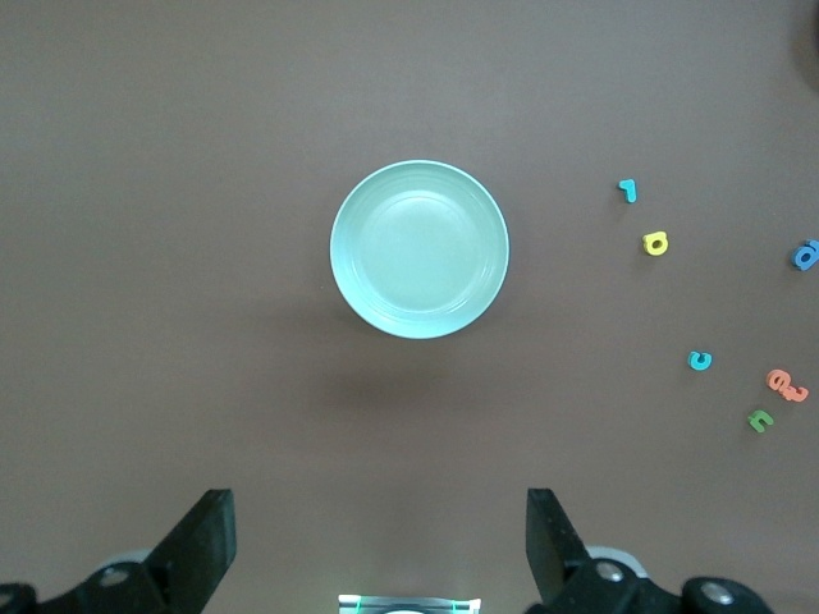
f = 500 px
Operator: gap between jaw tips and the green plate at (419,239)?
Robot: 0.427 meters
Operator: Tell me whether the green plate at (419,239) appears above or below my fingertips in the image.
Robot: above
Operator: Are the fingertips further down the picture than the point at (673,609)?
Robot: no
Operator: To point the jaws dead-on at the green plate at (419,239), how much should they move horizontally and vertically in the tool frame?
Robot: right by 0.016 meters and up by 0.109 meters
